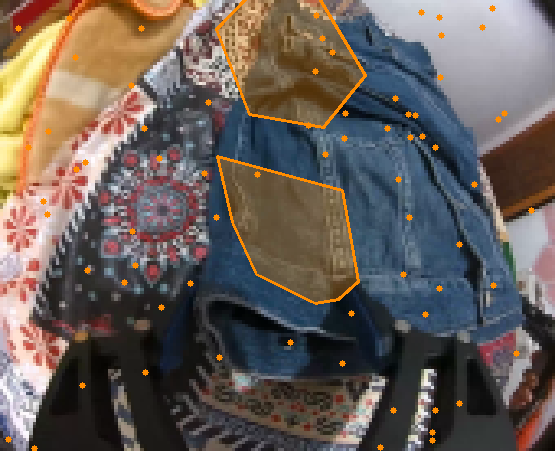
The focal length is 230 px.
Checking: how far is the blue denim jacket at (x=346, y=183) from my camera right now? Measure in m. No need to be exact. 0.15
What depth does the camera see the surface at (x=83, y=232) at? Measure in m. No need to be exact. 0.12
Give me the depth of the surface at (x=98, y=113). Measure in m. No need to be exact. 0.13
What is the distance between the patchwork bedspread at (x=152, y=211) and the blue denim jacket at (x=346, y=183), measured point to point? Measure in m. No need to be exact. 0.14
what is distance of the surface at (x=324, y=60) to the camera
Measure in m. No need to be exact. 0.19
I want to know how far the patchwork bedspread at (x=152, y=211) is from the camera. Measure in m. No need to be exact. 0.14
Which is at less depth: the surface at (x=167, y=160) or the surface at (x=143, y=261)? surface at (x=143, y=261)
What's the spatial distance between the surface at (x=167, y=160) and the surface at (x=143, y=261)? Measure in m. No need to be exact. 0.08
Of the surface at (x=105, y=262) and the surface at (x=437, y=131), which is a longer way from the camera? surface at (x=437, y=131)
